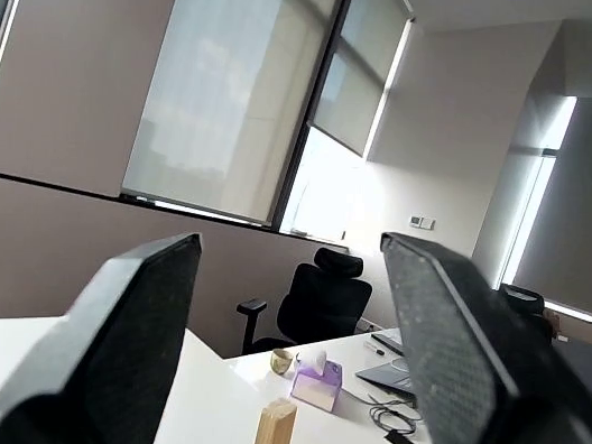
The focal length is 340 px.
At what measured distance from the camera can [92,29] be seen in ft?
3.664

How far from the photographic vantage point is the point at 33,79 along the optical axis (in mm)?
1042

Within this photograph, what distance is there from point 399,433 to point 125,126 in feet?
4.175

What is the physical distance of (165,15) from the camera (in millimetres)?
1266

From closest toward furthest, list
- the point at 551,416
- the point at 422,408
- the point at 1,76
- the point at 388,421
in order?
the point at 551,416
the point at 422,408
the point at 388,421
the point at 1,76

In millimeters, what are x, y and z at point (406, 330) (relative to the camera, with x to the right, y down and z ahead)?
(28, 27, 85)

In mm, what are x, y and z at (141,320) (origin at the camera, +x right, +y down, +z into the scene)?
(-31, 20, 71)

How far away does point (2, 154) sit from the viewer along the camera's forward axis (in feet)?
3.404

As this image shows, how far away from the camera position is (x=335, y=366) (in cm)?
74.0

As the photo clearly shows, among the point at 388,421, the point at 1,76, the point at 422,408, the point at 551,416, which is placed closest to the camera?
the point at 551,416

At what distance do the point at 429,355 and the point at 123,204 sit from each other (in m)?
1.412

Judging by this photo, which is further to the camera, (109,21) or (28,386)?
(109,21)

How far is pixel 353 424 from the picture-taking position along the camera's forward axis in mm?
652

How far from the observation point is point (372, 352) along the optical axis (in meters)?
1.010

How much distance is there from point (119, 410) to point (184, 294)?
0.033 meters

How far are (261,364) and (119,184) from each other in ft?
2.985

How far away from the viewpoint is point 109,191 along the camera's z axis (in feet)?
4.192

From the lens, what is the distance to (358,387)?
789 mm

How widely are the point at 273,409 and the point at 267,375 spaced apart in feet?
1.399

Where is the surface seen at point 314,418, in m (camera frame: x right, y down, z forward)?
(0.035, 0.368, 0.637)

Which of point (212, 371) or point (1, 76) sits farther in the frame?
point (1, 76)

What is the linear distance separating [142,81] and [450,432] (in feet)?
4.762

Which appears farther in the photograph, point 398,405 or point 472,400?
point 398,405
